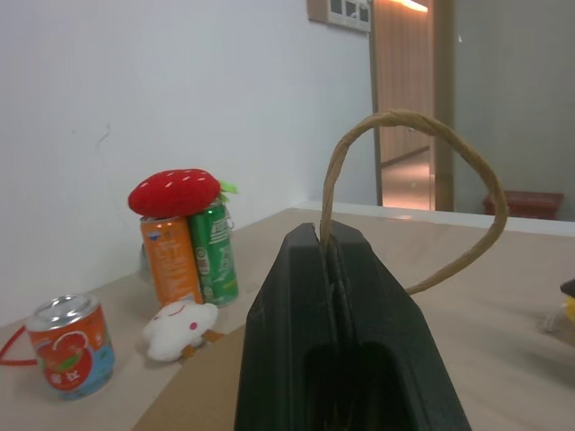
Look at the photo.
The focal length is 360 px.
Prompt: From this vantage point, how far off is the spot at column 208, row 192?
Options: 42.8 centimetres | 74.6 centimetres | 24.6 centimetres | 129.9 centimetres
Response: 42.8 centimetres

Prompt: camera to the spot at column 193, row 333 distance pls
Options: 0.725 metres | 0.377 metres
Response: 0.377 metres

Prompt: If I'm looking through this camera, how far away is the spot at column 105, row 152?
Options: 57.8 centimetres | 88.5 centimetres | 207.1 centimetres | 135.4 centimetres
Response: 57.8 centimetres

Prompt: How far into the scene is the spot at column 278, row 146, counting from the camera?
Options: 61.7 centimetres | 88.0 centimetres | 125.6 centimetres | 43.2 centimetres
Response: 88.0 centimetres

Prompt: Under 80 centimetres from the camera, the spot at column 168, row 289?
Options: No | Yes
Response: Yes

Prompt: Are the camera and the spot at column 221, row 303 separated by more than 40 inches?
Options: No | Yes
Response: No

